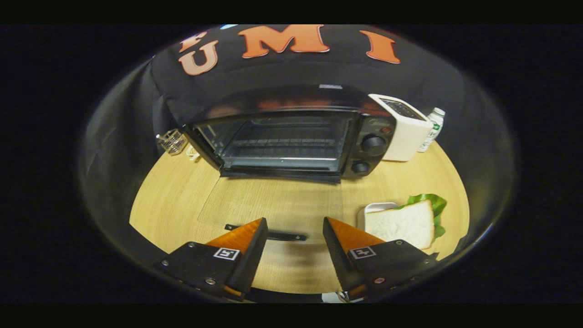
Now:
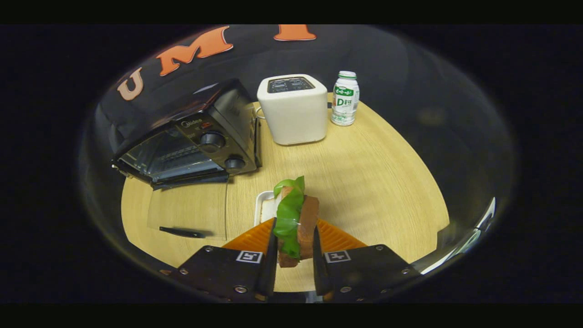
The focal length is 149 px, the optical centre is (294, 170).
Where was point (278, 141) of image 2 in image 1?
hidden
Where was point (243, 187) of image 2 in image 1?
[347, 191]
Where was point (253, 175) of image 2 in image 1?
[356, 181]
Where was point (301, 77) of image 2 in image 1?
[401, 103]
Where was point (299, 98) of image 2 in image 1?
[418, 126]
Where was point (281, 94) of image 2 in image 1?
[408, 119]
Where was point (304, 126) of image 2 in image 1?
[406, 148]
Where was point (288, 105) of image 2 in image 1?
[407, 129]
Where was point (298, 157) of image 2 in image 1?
[394, 173]
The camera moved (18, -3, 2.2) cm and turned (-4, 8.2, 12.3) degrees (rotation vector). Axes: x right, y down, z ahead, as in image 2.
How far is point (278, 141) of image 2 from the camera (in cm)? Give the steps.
Match in image 1: hidden, so can't triangulate
Estimated depth ≈ 31.7 cm
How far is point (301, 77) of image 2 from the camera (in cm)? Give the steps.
Match in image 1: (401, 103)
Lens distortion: too large to triangulate
Estimated depth ≈ 28.1 cm
